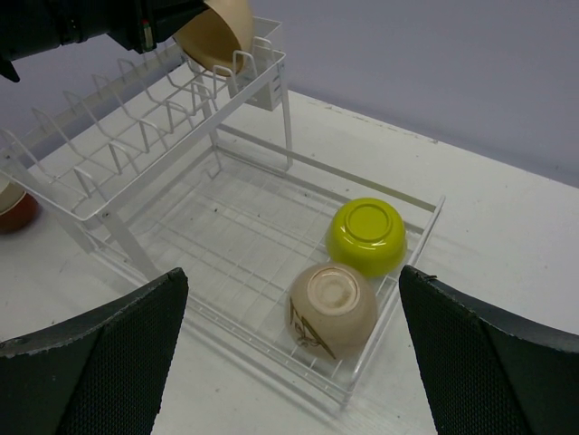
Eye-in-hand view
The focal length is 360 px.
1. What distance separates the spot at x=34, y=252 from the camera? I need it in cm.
57.2 centimeters.
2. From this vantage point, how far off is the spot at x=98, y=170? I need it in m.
0.682 meters.
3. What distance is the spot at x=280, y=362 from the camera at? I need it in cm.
44.0 centimeters.
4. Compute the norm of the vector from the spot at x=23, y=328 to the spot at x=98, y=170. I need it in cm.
31.2 centimeters.
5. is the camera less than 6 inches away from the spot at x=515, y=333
Yes.
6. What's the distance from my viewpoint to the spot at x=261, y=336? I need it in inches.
18.6 inches.
